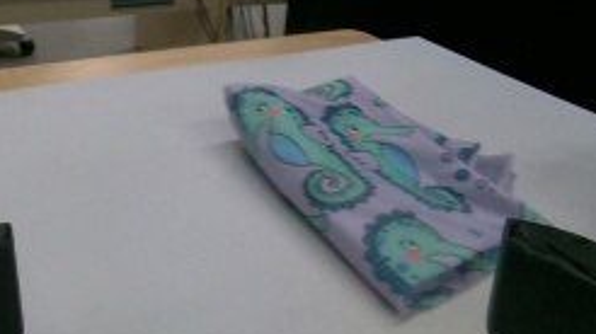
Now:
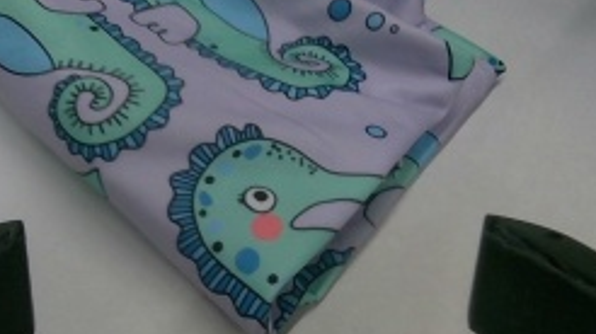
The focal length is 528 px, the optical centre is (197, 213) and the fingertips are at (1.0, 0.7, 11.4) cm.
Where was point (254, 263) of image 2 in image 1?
[406, 269]
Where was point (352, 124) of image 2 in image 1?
[463, 227]
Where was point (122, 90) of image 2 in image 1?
[344, 182]
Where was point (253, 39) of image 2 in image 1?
[409, 179]
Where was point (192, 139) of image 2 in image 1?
[378, 211]
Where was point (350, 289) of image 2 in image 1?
[449, 308]
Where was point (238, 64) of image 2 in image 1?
[402, 186]
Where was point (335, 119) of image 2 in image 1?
[454, 222]
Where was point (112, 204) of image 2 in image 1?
[324, 234]
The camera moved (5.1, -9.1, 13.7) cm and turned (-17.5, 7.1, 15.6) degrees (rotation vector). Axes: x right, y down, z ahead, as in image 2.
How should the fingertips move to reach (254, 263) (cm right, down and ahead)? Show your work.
In image 1: (406, 269)
Lens distortion: small
With the camera's turn undone = (406, 269) rotated by (17.5, -7.1, -15.6) degrees = (324, 59)
Shift in y = 59 - 263 = -204 px
Pixels from centre = 59 - 213 = -154 px
Depth = (focal length · move down - pixels from centre · move ahead) / shift = (528 · (-9.1) - (-154) · 13.7) / (-204) = (-4804.8 - (-2109.8)) / (-204) = -2695 / (-204) = 13.2 cm
Right of the camera = (x - centre x) · depth / focal length = (254 - 197) · 13.2 / 528 = 1.4 cm
Down from the camera = (y - centre y) · depth / focal length = (263 - 213) · 13.2 / 528 = 1.2 cm
Offset = (right, down, depth) - fingertips = (1.4, 1.2, 13.2) - (1.0, 0.7, 11.4) = (0.4, 0.5, 1.8) cm
Between the fingers? no
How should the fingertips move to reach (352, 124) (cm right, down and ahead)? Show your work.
In image 1: (463, 227)
Lens distortion: small
With the camera's turn undone = (463, 227) rotated by (17.5, -7.1, -15.6) degrees = (371, 2)
Shift in y = 2 - 124 = -122 px
Pixels from centre = 2 - 213 = -211 px
Depth = (focal length · move down - pixels from centre · move ahead) / shift = (528 · (-9.1) - (-211) · 13.7) / (-122) = (-4804.8 - (-2890.7)) / (-122) = -1914.1 / (-122) = 15.7 cm
Right of the camera = (x - centre x) · depth / focal length = (352 - 197) · 15.7 / 528 = 4.6 cm
Down from the camera = (y - centre y) · depth / focal length = (124 - 213) · 15.7 / 528 = -2.6 cm
Offset = (right, down, depth) - fingertips = (4.6, -2.6, 15.7) - (1.0, 0.7, 11.4) = (3.6, -3.3, 4.3) cm
Between the fingers? no
